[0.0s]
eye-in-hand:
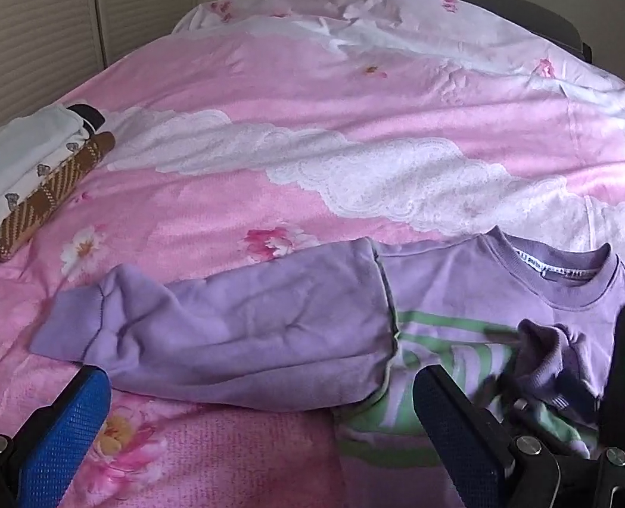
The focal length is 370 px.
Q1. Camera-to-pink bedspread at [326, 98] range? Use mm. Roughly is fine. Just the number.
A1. 496

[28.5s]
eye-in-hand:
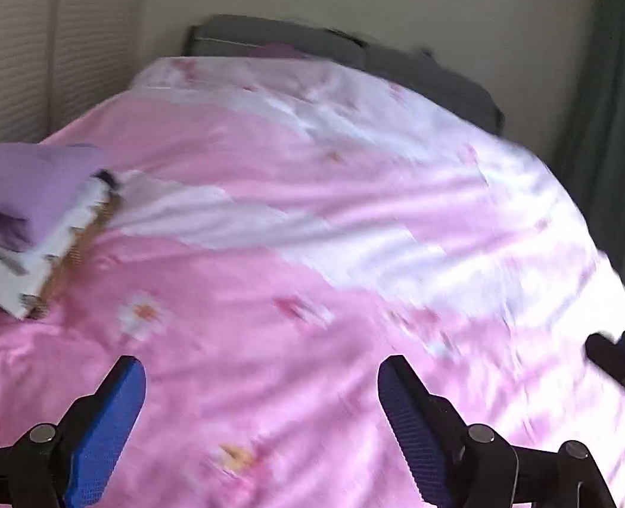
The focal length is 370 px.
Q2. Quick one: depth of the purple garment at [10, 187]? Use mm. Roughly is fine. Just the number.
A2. 270

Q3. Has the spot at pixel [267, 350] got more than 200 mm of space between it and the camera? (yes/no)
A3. yes

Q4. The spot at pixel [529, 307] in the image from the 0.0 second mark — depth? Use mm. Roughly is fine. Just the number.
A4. 280

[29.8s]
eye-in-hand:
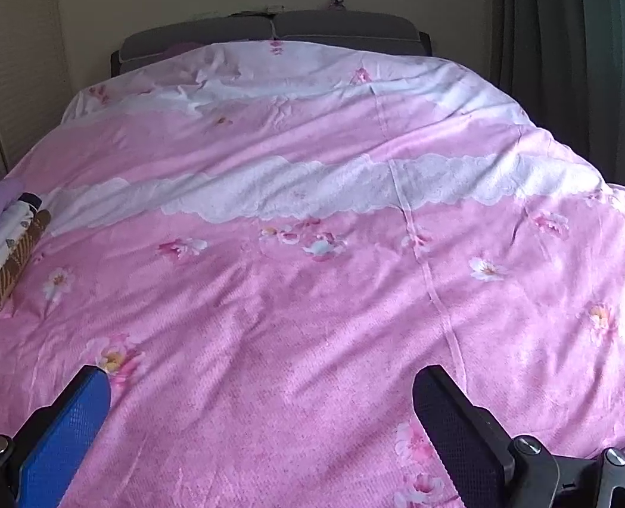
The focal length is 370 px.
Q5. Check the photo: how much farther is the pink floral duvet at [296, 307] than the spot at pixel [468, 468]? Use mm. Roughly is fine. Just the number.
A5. 329

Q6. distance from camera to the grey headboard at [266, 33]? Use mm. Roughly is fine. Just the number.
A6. 1779

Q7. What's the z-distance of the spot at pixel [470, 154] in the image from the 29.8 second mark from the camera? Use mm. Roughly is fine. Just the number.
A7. 650

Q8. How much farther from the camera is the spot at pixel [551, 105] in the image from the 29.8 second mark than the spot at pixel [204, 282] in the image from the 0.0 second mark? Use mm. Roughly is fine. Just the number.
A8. 1409

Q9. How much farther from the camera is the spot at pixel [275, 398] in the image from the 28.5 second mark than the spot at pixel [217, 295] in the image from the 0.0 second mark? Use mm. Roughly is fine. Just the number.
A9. 58

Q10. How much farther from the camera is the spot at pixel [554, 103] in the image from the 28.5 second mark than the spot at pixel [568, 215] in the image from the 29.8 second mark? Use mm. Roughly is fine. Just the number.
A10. 1520

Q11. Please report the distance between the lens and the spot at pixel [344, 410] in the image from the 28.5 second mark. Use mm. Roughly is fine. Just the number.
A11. 338

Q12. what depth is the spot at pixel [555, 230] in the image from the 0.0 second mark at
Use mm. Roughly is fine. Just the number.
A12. 352

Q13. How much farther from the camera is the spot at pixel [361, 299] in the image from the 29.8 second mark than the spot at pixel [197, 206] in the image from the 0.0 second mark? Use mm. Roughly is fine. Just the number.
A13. 85

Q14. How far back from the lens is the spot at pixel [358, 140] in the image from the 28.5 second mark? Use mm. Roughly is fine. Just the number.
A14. 774

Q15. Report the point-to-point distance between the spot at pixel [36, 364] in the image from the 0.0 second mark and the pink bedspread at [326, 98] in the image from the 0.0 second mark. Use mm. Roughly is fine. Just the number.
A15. 477

